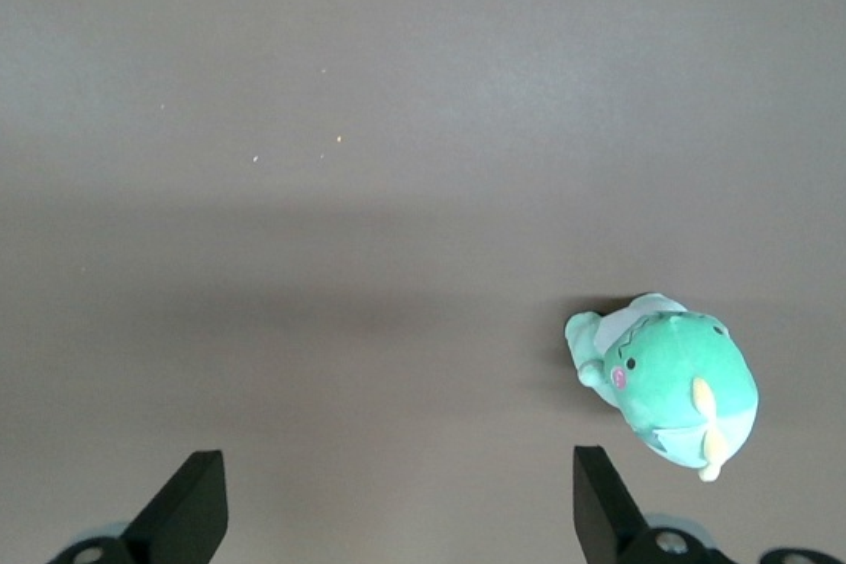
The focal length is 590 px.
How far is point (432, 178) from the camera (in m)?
0.56
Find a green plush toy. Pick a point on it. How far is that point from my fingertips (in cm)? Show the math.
Where the fingertips would meet: at (399, 459), depth ~ 16.4 cm
Green plush toy: at (668, 382), depth ~ 40.6 cm
Forward = object depth - fingertip depth = 40.6 - 16.4 = 24.2 cm
Right of the fingertips ~ 16.9 cm
Down from the fingertips ~ 3.6 cm
Total distance = sqrt(forward**2 + right**2 + down**2) = sqrt(24.2**2 + 16.9**2 + 3.6**2) = 29.7 cm
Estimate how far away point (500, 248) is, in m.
0.57
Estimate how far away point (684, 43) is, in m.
0.53
